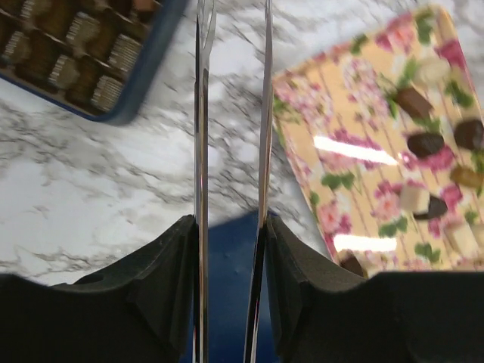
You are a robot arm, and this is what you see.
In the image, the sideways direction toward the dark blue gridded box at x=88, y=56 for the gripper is left.
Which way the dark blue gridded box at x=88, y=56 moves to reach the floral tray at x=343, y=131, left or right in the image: right.
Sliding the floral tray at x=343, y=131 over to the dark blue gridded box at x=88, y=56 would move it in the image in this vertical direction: up.
